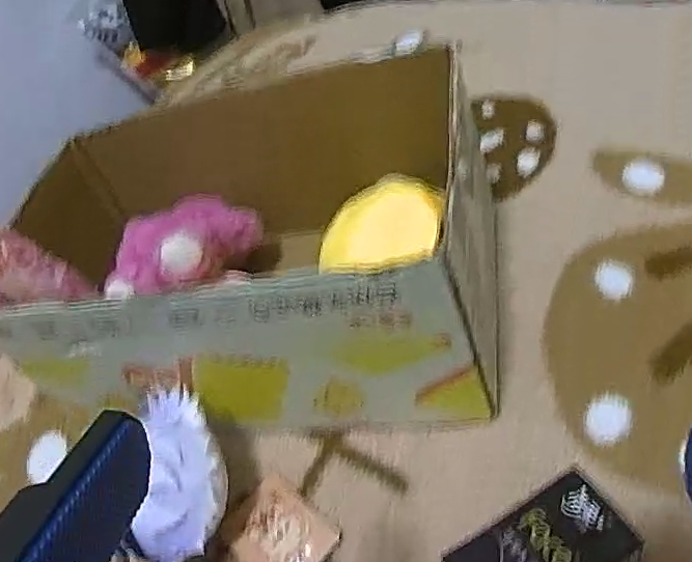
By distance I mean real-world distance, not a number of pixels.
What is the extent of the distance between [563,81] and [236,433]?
13.17 inches

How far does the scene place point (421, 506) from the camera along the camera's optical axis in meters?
0.262

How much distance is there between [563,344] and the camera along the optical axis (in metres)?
0.289

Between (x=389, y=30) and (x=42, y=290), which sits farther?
(x=389, y=30)

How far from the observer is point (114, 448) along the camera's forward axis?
99 mm

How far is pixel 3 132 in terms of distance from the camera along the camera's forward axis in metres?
1.194

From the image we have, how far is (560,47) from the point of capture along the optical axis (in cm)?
47.9

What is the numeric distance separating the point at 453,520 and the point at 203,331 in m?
0.128

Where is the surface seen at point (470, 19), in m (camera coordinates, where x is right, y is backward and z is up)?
(0.116, -0.568, 0.250)

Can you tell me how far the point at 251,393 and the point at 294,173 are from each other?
0.141 metres

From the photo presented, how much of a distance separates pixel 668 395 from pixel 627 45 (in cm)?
32.3

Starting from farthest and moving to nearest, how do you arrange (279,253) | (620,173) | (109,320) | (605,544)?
(279,253)
(620,173)
(109,320)
(605,544)

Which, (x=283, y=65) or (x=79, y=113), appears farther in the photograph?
(x=79, y=113)

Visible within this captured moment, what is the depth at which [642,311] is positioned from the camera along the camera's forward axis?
0.285m

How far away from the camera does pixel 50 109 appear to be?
126.6 centimetres

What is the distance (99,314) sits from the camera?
251mm

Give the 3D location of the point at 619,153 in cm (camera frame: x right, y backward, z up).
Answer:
(16.8, -36.2, 7.7)

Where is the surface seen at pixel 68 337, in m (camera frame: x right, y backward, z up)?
(-0.126, -0.271, -0.027)

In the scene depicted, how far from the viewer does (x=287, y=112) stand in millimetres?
334

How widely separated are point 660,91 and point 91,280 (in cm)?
40.3

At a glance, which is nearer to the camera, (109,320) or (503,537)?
(503,537)

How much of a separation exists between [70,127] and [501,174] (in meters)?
1.216

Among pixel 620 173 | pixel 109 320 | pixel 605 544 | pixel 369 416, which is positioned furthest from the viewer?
pixel 620 173
